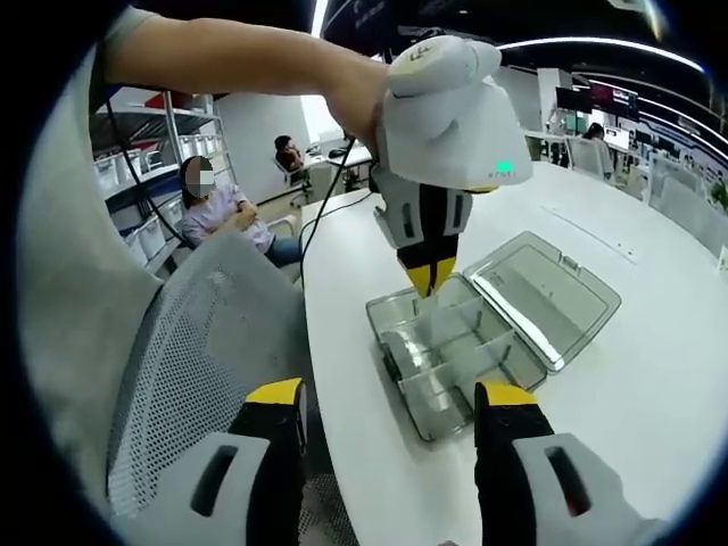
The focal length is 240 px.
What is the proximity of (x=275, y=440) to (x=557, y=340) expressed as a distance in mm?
234

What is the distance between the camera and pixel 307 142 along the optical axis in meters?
3.40

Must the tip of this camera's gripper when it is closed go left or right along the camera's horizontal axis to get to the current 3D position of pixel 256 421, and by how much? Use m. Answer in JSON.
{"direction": "left", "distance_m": 0.059}

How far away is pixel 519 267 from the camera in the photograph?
258mm

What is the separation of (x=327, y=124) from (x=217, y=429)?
4.18 meters

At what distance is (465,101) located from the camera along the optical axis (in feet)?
0.23

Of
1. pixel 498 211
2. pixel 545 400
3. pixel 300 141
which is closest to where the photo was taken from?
pixel 545 400

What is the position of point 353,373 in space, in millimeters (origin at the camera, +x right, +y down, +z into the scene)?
(-32, 106, 244)

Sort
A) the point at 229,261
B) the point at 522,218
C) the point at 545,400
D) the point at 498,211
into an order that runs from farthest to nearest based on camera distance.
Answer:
the point at 498,211 > the point at 522,218 > the point at 229,261 > the point at 545,400

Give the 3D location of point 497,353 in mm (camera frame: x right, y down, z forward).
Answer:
(109, 73, 201)

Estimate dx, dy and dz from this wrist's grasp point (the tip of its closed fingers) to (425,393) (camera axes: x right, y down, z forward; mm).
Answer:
(29, 53, 74)

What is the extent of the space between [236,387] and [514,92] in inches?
228.12

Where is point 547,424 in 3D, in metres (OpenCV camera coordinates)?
(0.061, 0.055, 0.060)

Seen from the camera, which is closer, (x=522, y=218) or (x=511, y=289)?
(x=511, y=289)

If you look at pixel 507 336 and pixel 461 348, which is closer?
pixel 507 336

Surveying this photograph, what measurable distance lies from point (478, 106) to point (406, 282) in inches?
11.46

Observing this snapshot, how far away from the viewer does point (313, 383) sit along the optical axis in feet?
0.87

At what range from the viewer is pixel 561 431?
0.14 m

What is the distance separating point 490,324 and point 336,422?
185 millimetres

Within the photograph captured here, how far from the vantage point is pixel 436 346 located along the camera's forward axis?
0.830ft

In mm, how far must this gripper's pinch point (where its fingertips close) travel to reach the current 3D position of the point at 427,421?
101

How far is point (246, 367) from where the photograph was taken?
0.21 m

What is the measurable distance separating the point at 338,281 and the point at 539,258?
29.9 centimetres

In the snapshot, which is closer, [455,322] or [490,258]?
[455,322]

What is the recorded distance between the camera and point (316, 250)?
0.49 meters

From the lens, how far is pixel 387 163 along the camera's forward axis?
0.13 metres

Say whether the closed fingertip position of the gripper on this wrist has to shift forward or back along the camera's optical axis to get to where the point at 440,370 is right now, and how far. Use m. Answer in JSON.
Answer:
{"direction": "forward", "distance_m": 0.052}
